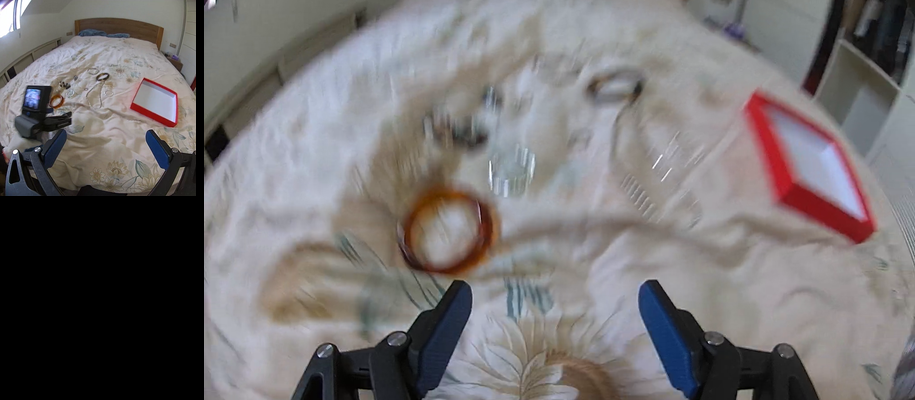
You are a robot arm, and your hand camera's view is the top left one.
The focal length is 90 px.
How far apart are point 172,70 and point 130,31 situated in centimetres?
135.8

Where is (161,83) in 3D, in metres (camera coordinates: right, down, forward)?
(0.368, -0.088, 0.450)

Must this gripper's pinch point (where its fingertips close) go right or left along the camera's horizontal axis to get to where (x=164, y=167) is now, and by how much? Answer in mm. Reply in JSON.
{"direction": "right", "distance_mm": 44}

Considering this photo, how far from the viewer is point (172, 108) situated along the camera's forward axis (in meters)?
0.335

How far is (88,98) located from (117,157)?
0.260m

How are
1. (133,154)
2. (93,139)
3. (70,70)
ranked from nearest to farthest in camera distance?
(133,154), (93,139), (70,70)

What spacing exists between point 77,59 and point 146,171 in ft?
2.692

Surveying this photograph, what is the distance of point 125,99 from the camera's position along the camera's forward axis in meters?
0.386

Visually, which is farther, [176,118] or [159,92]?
[159,92]

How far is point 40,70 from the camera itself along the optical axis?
64.7cm

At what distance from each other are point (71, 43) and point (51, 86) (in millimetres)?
1491

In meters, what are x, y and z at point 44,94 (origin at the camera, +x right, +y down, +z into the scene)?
(-0.116, -0.009, 0.176)

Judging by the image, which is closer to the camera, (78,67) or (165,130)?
(165,130)

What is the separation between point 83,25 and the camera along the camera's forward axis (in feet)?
5.138

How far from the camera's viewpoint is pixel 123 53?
0.817m

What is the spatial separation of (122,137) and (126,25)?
1.967 m

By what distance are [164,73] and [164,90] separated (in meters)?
0.247

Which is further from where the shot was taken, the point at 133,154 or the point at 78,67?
the point at 78,67

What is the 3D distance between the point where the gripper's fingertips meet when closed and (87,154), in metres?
0.156

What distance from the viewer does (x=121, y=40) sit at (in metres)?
1.225

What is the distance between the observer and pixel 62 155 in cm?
22.3

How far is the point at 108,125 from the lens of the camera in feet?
0.991

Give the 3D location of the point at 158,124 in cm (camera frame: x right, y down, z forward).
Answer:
(22.3, 9.7, 28.4)

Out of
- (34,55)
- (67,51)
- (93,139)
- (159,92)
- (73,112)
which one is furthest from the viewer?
(34,55)

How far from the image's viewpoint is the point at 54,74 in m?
0.548

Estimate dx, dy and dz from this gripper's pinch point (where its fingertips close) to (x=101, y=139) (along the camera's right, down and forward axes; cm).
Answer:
(-0.3, 7.7, 12.4)

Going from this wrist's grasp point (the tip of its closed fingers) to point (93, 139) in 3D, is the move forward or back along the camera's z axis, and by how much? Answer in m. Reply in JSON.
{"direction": "forward", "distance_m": 0.126}
